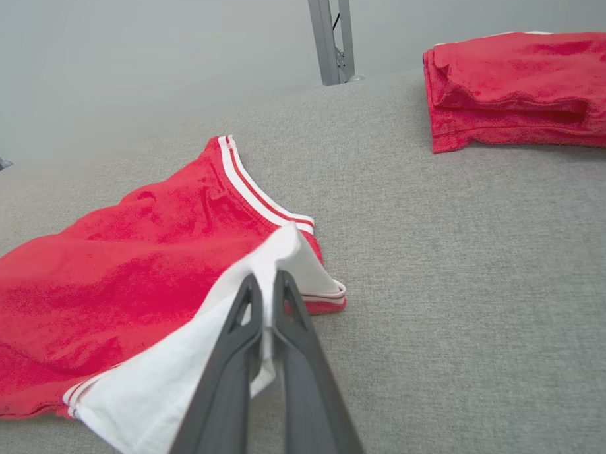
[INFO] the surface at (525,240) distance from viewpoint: 20.3 cm
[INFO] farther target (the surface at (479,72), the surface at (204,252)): the surface at (479,72)
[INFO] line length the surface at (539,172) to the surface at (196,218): 24.4 cm
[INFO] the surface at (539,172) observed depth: 23.7 cm
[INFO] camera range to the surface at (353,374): 17.0 cm
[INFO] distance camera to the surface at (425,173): 25.6 cm
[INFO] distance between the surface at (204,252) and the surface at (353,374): 11.8 cm
